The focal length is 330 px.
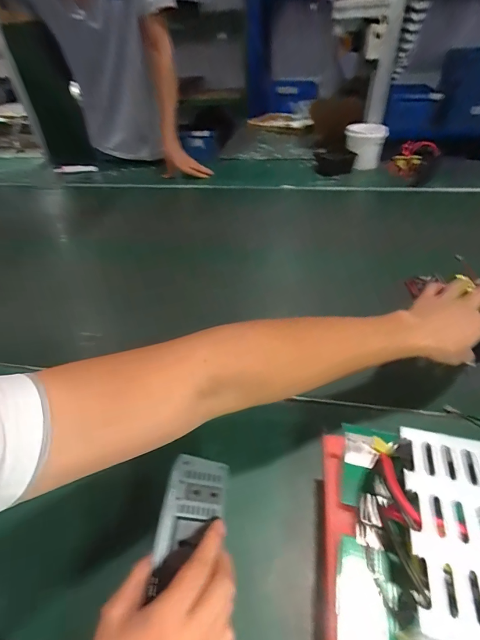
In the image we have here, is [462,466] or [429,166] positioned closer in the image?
[462,466]

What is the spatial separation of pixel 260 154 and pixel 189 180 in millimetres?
387

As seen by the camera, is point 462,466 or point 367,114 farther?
point 367,114

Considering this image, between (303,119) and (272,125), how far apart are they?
0.192 meters

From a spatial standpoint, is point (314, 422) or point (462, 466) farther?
point (314, 422)

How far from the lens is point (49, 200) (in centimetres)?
111.0

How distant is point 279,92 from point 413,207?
5.577 feet

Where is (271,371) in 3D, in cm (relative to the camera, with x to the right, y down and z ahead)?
(2.7, 4.4, 27.9)

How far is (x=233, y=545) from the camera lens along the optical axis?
34.0 centimetres

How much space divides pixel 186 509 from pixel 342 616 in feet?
0.481

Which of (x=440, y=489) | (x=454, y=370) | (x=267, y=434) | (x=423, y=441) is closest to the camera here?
(x=440, y=489)

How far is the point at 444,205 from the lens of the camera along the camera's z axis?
0.977 metres

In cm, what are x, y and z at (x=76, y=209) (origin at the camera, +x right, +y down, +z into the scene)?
(-55.0, -37.0, 109.4)

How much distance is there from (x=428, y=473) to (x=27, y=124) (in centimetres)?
189.8

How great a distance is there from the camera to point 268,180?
1.169 metres

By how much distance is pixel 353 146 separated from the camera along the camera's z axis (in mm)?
1107

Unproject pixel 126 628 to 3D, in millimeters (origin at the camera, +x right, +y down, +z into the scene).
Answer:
(-83, 227, 240)

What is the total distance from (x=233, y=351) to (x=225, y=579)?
0.627ft

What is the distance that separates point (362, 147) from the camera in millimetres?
1099

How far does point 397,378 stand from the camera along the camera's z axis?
47.5 cm

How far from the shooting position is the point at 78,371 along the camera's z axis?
0.242m

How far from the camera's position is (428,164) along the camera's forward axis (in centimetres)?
106.8

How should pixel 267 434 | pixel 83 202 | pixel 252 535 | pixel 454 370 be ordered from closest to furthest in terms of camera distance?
pixel 252 535 → pixel 267 434 → pixel 454 370 → pixel 83 202
